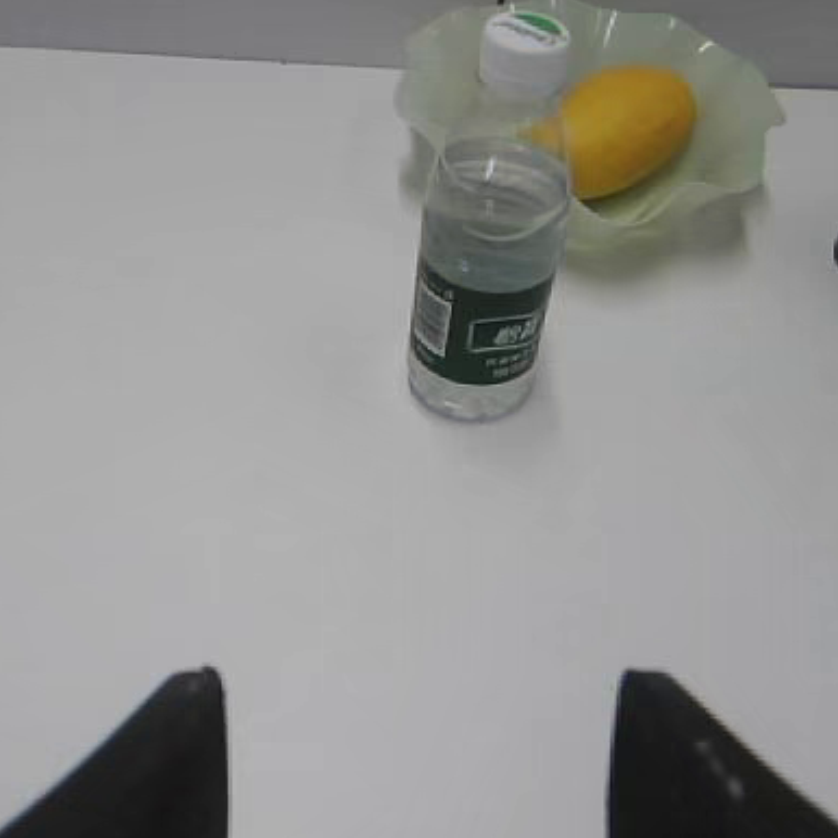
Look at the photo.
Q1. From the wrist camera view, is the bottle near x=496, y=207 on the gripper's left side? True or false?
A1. False.

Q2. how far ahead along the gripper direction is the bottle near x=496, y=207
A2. Approx. 0.315 metres.

